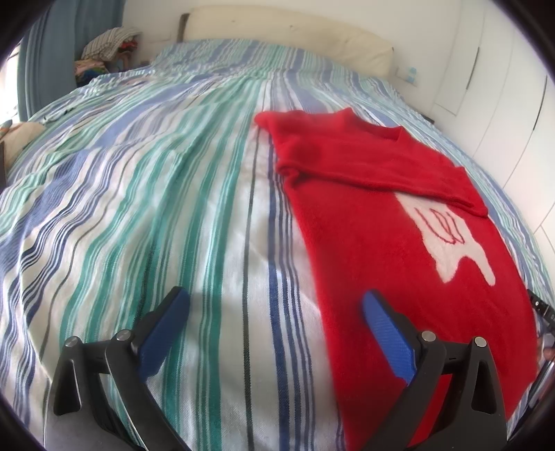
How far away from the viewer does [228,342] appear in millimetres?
84

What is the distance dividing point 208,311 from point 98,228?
99 millimetres

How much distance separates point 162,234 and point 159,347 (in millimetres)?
69

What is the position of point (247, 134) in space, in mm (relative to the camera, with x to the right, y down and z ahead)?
(-31, -108, 226)

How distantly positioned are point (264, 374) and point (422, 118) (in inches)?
49.02

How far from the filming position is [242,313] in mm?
94

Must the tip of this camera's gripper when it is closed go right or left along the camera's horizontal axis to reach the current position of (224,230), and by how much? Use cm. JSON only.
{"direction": "left", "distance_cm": 3.0}

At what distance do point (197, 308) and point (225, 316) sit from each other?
1.4 centimetres

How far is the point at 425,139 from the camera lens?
1.320ft

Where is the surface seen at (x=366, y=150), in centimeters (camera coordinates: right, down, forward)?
(11.6, -10.0, 24.3)

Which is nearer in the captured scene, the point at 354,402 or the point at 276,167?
the point at 354,402

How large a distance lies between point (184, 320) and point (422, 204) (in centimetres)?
24.1

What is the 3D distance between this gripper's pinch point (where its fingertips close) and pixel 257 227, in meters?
0.037

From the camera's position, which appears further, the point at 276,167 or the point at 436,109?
the point at 436,109

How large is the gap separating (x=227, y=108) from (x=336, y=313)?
0.307m

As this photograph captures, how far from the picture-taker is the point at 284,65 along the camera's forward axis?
38.73 inches

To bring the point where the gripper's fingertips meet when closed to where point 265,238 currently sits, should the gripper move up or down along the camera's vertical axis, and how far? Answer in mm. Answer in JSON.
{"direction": "up", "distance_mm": 30}

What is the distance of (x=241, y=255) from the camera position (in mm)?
116

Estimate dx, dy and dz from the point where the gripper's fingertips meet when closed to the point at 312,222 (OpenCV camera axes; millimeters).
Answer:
(25, -40, 11)

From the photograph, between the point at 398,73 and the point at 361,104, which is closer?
the point at 361,104

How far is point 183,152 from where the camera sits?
0.575 ft

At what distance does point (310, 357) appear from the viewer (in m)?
0.084

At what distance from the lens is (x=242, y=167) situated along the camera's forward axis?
177mm

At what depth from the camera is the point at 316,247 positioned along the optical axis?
4.99 inches

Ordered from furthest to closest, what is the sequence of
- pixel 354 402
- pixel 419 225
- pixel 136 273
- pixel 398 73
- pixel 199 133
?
pixel 398 73 > pixel 199 133 > pixel 419 225 > pixel 136 273 > pixel 354 402

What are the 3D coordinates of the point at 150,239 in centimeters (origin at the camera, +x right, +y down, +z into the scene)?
(-7.4, 0.6, 11.1)

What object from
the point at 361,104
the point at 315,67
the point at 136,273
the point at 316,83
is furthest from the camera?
the point at 315,67
